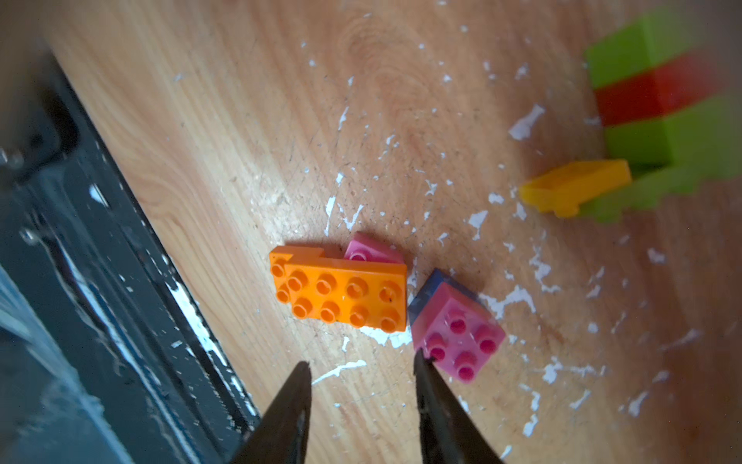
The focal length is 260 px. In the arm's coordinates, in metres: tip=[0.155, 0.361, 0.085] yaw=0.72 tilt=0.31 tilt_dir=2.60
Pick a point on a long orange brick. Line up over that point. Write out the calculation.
Long orange brick: pixel (341, 295)
Spot straight below the gripper: (372, 325)
Error right in the image ~ -0.016 m
Error up in the image ~ 0.012 m
Image right, in the arm's axes = (cos(yaw), sin(yaw)) = (cos(0.72), sin(0.72)) = (0.752, 0.659)
Image up, in the arm's axes = (-sin(yaw), cos(yaw)) = (-0.659, 0.752)
Move = error right * image right + error up * image up = -0.016 * (0.752, 0.659) + 0.012 * (-0.659, 0.752) = (-0.020, -0.002) m
Target = tip + move = (0.155, 0.361) + (-0.020, -0.002) = (0.135, 0.359) m
Length of the move = sqrt((-0.020)**2 + (-0.002)**2) = 0.02010 m
Lined up before moving (within 0.02 m)? 0.02010 >= 0.02, so no
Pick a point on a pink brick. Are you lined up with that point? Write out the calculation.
Pink brick: pixel (457, 329)
Spot straight below the gripper: (372, 325)
Error right in the image ~ 0.039 m
Error up in the image ~ 0.003 m
Image right, in the arm's axes = (cos(yaw), sin(yaw)) = (cos(0.72), sin(0.72)) = (0.752, 0.659)
Image up, in the arm's axes = (-sin(yaw), cos(yaw)) = (-0.659, 0.752)
Move = error right * image right + error up * image up = 0.039 * (0.752, 0.659) + 0.003 * (-0.659, 0.752) = (0.027, 0.028) m
Target = tip + move = (0.155, 0.361) + (0.027, 0.028) = (0.182, 0.389) m
Length of the move = sqrt(0.027**2 + 0.028**2) = 0.039 m
Lined up (within 0.02 m)? 0.039 >= 0.02, so no
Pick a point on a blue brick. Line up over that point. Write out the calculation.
Blue brick: pixel (425, 292)
Spot straight below the gripper: (372, 325)
Error right in the image ~ 0.029 m
Error up in the image ~ 0.007 m
Image right, in the arm's axes = (cos(yaw), sin(yaw)) = (cos(0.72), sin(0.72)) = (0.752, 0.659)
Image up, in the arm's axes = (-sin(yaw), cos(yaw)) = (-0.659, 0.752)
Move = error right * image right + error up * image up = 0.029 * (0.752, 0.659) + 0.007 * (-0.659, 0.752) = (0.017, 0.024) m
Target = tip + move = (0.155, 0.361) + (0.017, 0.024) = (0.172, 0.385) m
Length of the move = sqrt(0.017**2 + 0.024**2) = 0.029 m
Lined up before moving (within 0.02 m)? 0.029 >= 0.02, so no
